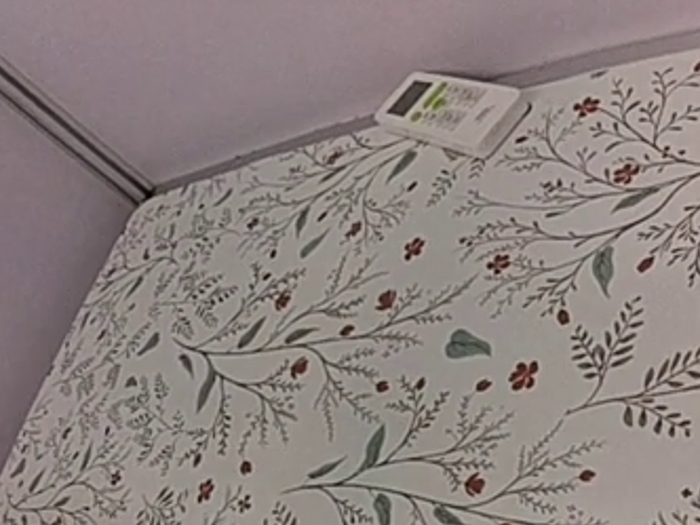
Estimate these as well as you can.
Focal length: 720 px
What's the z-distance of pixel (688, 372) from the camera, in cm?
29.0

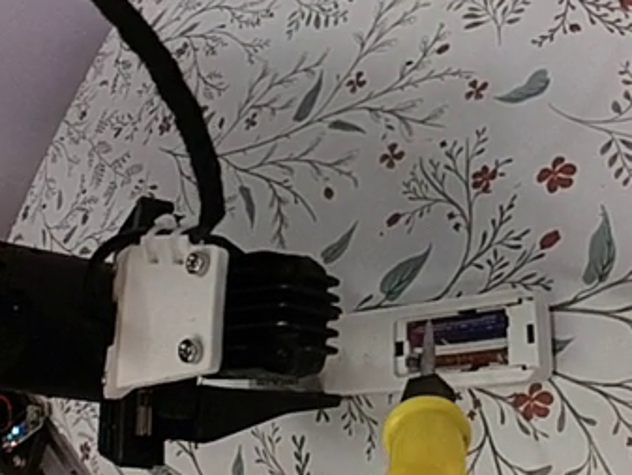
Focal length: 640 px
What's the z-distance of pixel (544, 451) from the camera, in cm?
22.2

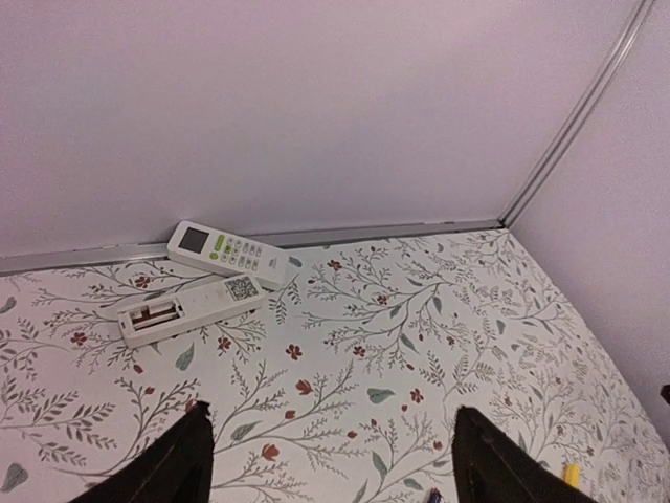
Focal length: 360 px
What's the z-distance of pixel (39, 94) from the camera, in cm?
21.4

